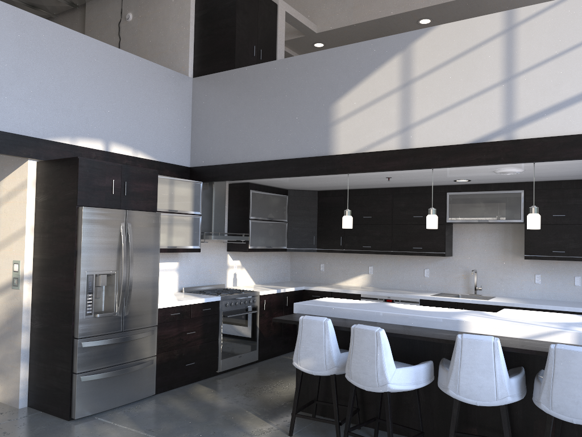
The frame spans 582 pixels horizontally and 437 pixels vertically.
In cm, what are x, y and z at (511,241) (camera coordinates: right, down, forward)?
(276, 19, 631)

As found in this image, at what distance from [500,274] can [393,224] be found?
4.86 feet

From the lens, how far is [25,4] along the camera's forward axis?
7.45 meters

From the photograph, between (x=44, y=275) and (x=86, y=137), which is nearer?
(x=44, y=275)

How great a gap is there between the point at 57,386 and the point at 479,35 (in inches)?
185

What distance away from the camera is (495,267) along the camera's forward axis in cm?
640

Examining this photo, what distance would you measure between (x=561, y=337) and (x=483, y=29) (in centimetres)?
261

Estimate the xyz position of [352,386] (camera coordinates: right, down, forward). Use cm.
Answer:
(44, 114, 359)

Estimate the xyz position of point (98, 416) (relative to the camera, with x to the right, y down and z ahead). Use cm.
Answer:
(-164, 161, 428)

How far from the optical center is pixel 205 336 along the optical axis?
5.44 m

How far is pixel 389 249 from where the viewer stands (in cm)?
683

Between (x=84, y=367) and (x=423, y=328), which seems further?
(x=84, y=367)

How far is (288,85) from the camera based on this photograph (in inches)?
213

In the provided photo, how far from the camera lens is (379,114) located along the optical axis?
4.83 metres

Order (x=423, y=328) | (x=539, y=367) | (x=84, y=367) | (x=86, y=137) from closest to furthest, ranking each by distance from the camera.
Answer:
(x=539, y=367) → (x=423, y=328) → (x=84, y=367) → (x=86, y=137)

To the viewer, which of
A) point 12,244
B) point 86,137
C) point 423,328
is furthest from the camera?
point 86,137

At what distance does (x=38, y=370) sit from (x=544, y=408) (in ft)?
13.1

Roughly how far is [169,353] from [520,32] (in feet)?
14.1

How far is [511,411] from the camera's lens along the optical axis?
3.57 meters

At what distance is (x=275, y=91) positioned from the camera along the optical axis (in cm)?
551

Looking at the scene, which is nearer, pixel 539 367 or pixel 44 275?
pixel 539 367

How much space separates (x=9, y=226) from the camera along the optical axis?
4605mm

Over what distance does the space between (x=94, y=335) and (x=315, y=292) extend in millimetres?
3436
